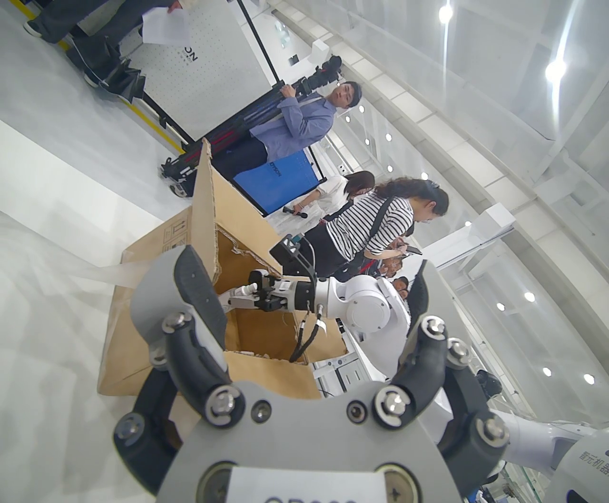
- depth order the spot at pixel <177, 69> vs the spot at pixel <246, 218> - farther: The spot at pixel <177, 69>.
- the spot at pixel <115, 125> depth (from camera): 150.1cm.
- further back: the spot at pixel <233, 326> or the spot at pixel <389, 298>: The spot at pixel <233, 326>.
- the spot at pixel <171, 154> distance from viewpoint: 204.4cm.
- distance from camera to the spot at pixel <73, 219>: 33.8cm.
